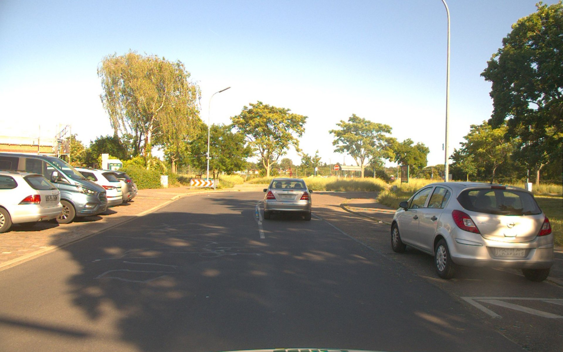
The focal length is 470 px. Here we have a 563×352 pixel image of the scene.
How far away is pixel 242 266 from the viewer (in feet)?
26.1

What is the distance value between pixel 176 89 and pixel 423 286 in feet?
128

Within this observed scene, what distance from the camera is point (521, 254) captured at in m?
7.04

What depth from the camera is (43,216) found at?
12.0 meters

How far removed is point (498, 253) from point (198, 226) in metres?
9.05

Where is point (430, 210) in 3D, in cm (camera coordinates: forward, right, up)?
(817, 250, -62)

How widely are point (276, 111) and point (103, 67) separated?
101 ft

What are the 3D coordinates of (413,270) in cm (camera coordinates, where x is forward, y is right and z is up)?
(795, 215, -155)

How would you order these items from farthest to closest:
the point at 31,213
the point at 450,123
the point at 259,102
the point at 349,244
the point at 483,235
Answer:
the point at 259,102 > the point at 450,123 > the point at 31,213 > the point at 349,244 > the point at 483,235

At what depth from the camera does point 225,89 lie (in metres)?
43.2

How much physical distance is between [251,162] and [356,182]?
39.9ft

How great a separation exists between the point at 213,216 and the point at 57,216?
6002 millimetres

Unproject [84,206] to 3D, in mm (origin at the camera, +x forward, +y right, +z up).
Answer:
(14345, -6108, -961)

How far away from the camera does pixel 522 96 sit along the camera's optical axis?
31.1 meters

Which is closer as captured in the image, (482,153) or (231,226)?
(231,226)

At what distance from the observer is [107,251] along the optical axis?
9.31 meters

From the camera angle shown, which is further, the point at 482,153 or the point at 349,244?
the point at 482,153

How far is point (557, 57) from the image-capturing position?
29323 millimetres

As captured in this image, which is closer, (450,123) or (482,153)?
(450,123)

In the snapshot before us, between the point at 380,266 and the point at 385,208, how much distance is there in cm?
1506

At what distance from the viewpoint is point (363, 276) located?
740cm

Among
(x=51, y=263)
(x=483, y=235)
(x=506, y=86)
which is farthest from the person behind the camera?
(x=506, y=86)

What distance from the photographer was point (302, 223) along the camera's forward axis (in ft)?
51.1
